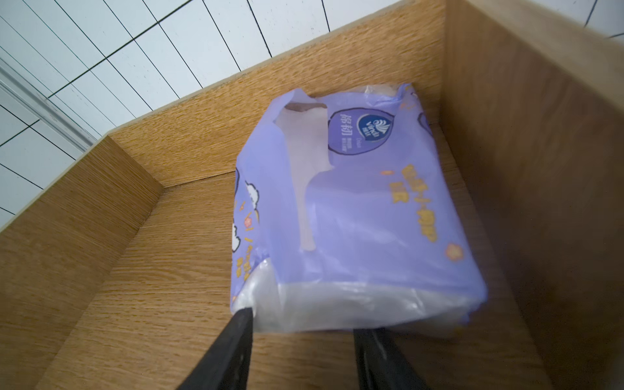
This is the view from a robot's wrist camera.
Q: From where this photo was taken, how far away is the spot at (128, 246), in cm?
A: Roughly 23.0 centimetres.
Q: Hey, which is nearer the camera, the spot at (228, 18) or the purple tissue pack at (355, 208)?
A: Closer: the purple tissue pack at (355, 208)
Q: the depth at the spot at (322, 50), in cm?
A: It's roughly 14.2 centimetres from the lens.
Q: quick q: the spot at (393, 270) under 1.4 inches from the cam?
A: no
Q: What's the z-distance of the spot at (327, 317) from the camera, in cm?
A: About 7.8 centimetres.
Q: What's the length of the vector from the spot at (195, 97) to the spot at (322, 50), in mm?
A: Looks like 110 millimetres.
